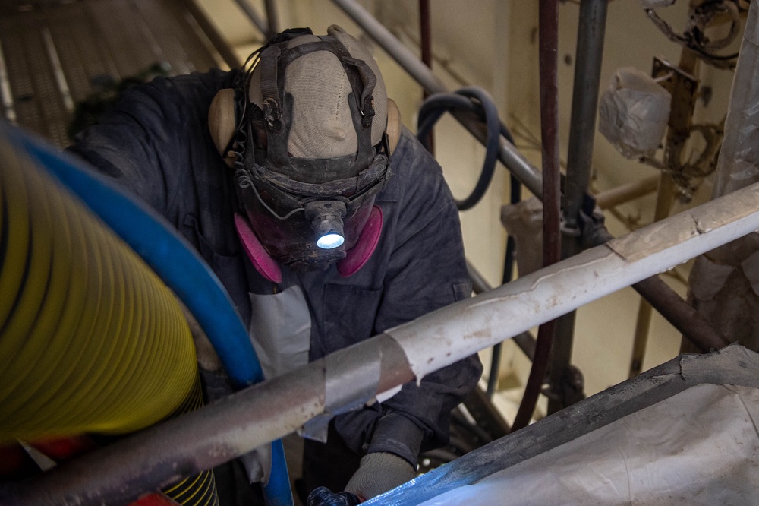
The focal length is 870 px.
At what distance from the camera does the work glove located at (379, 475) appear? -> approx. 1.27 m
